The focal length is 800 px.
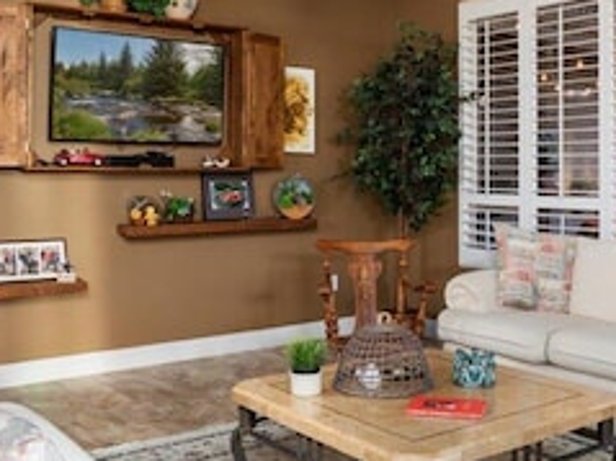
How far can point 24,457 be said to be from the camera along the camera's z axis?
4.43 ft

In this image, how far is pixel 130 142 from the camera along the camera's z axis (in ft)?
17.5

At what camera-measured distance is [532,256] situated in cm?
451

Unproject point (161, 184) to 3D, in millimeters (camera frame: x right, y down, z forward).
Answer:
(-990, -332, 5547)

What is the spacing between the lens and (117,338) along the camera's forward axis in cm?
541

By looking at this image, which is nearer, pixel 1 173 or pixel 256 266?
pixel 1 173

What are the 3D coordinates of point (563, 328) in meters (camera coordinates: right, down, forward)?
(1.27, 0.48, 3.96)

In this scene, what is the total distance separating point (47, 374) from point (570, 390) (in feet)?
11.1

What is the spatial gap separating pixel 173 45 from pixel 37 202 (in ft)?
4.46

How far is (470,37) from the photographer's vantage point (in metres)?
5.89

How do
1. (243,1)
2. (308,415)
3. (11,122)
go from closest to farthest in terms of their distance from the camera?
(308,415)
(11,122)
(243,1)

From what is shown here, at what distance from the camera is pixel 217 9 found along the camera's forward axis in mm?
5659

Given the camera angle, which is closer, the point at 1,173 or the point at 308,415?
the point at 308,415

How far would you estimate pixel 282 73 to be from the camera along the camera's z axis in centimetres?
584

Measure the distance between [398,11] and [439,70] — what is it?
102 cm

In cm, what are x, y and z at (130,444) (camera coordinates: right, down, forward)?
(-82, 98, 390)

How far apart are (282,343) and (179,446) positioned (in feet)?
7.41

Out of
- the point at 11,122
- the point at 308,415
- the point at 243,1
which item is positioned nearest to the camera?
the point at 308,415

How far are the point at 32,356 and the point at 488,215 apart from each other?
3.24m

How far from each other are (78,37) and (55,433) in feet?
10.7

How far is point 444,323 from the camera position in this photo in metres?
4.54

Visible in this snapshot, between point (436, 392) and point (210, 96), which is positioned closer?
point (436, 392)

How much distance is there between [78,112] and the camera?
5.11m
